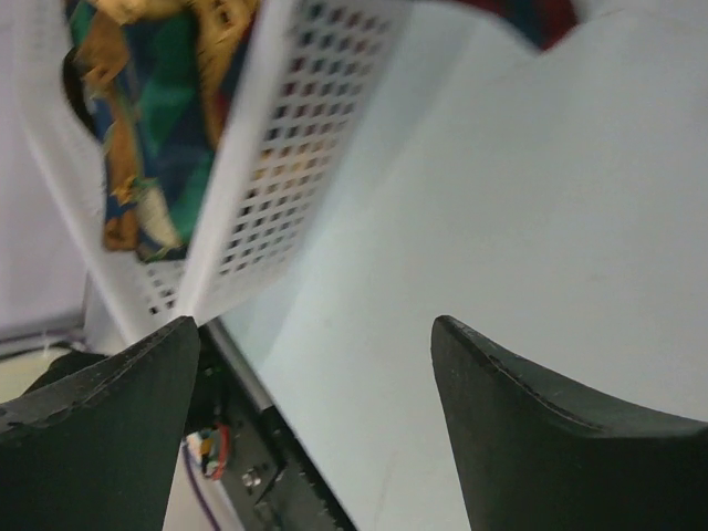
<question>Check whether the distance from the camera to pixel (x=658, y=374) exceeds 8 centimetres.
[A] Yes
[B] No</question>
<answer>[A]</answer>
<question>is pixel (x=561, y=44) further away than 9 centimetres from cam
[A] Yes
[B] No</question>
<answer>[A]</answer>
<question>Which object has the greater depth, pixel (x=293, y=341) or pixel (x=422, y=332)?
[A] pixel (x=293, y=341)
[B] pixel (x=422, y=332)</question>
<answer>[A]</answer>
